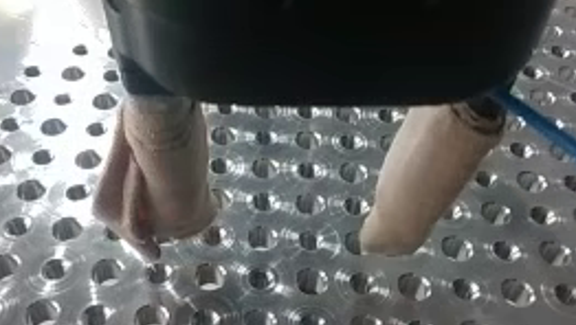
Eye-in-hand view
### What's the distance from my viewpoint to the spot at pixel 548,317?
Maybe 18.3 cm.

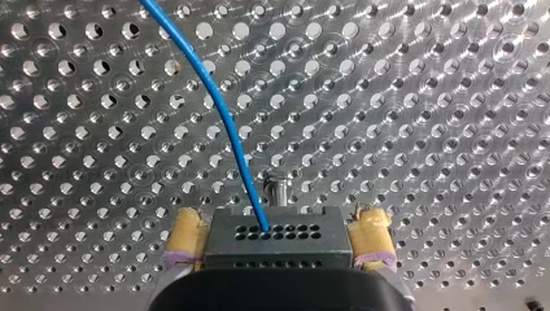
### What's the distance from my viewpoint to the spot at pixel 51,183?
Maybe 26.1 cm.

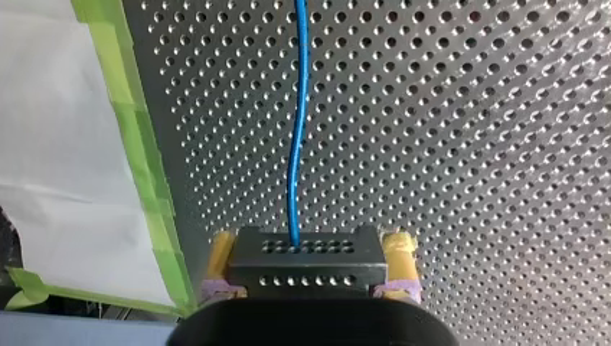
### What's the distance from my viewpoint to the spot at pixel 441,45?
Maybe 34.3 cm.

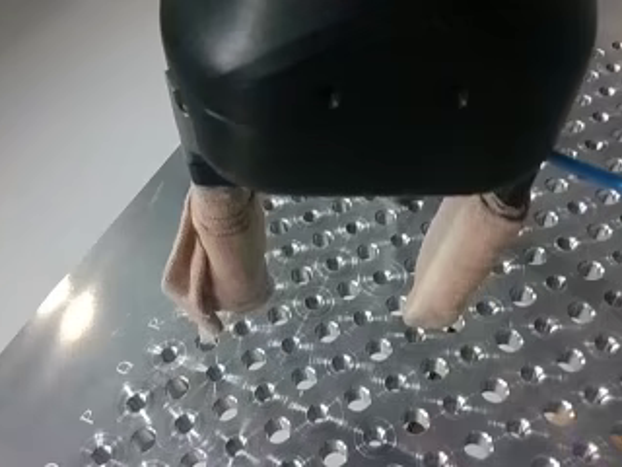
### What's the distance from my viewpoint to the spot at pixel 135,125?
Maybe 31.1 cm.

